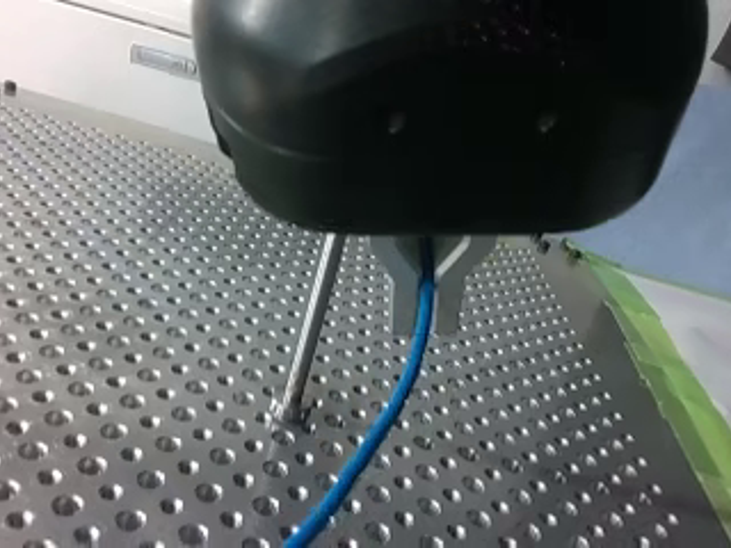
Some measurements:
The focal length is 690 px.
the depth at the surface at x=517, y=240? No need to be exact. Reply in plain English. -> The camera sees the surface at x=517, y=240 at a depth of 63 centimetres.
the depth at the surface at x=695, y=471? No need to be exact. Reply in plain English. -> The camera sees the surface at x=695, y=471 at a depth of 34 centimetres.
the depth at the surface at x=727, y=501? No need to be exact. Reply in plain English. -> The camera sees the surface at x=727, y=501 at a depth of 32 centimetres.
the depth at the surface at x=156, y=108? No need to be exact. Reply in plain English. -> The camera sees the surface at x=156, y=108 at a depth of 108 centimetres.
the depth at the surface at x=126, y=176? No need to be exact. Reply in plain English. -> The camera sees the surface at x=126, y=176 at a depth of 50 centimetres.
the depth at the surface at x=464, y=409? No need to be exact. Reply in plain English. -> The camera sees the surface at x=464, y=409 at a depth of 33 centimetres.
